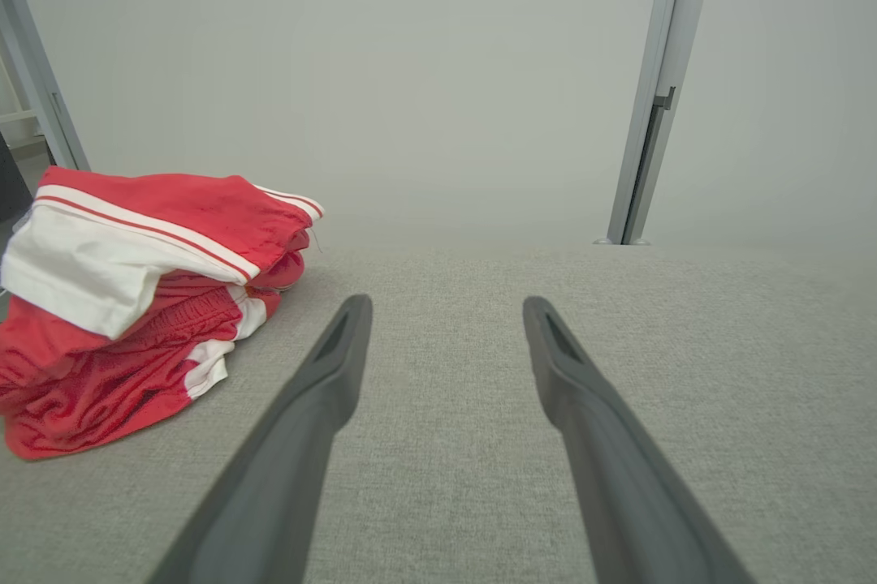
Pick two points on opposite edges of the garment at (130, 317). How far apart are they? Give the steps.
Real size ≈ 18.9 cm
Endpoints: (78, 451), (187, 175)
Apparent size = √((187 - 78)² + (451 - 175)²) = 297 px
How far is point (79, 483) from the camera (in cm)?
20.1
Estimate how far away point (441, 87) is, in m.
0.630
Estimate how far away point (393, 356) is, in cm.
27.6
